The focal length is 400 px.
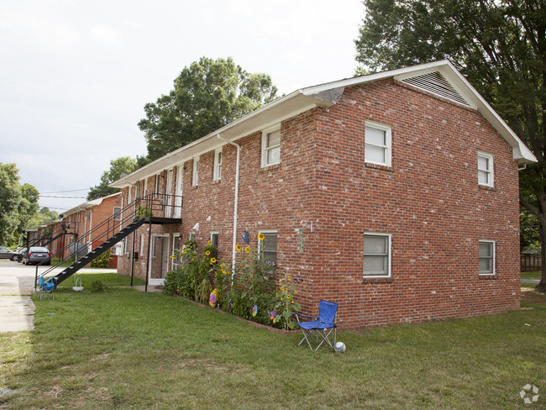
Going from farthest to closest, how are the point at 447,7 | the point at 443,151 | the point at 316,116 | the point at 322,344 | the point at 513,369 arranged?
the point at 447,7 > the point at 443,151 > the point at 316,116 > the point at 322,344 > the point at 513,369

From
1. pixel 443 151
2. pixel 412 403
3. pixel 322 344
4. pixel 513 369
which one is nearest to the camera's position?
pixel 412 403

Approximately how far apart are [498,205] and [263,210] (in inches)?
299

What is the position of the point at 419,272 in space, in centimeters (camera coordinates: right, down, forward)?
(374, 173, 1016)

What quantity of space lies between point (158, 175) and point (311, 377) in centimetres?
1527

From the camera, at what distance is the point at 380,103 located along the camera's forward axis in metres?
9.98

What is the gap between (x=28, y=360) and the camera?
603 cm

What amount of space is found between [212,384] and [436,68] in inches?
399

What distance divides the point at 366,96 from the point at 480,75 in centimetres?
1030

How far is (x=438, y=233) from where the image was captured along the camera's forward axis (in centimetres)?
1068

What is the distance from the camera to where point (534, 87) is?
52.6 feet

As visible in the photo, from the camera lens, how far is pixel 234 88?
3709 cm

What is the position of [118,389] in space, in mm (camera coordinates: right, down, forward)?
(-1930, 2309, 4988)

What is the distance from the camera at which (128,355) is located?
6.38m

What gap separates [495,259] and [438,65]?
6.04m

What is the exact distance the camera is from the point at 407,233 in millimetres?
10047

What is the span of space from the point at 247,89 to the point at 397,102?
29780 millimetres

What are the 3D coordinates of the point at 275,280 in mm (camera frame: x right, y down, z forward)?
(70, 1800, 9539)

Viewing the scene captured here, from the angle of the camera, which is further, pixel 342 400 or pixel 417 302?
pixel 417 302

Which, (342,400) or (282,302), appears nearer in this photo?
(342,400)

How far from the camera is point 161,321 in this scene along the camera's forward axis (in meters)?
9.16

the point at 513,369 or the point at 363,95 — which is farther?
the point at 363,95

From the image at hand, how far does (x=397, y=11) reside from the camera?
17266mm
